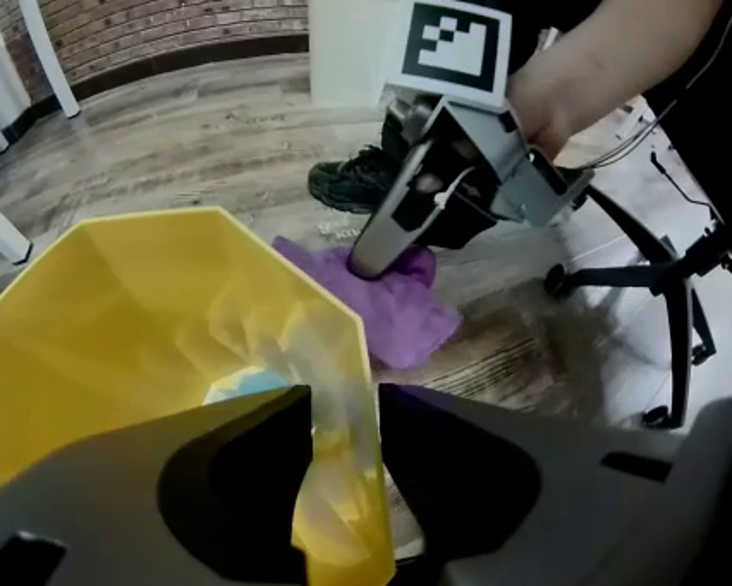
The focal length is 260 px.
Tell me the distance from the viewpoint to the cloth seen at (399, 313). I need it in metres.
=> The camera is 0.195 m from the cloth seen at (399, 313).
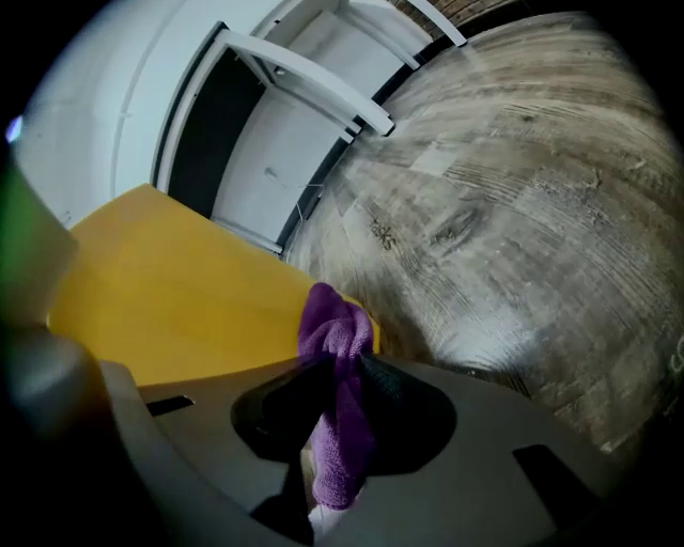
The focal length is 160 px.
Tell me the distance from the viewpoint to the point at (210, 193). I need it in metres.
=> The camera is 0.897 m from the point at (210, 193).
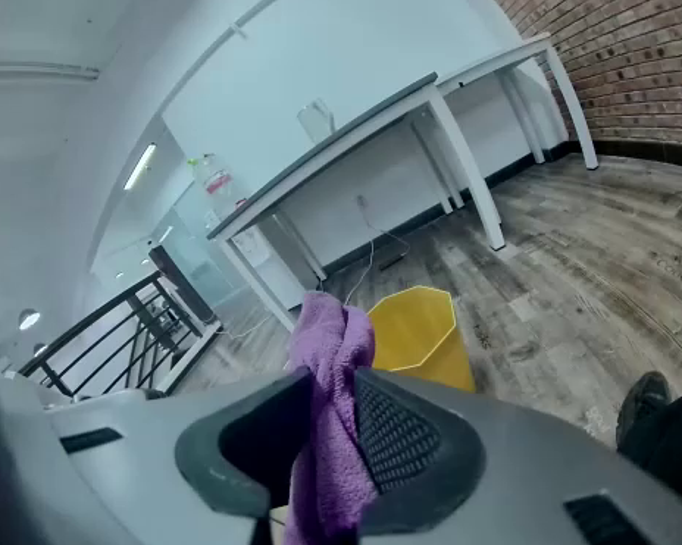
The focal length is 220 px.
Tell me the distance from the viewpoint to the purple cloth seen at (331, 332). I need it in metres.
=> The camera is 0.126 m from the purple cloth seen at (331, 332).
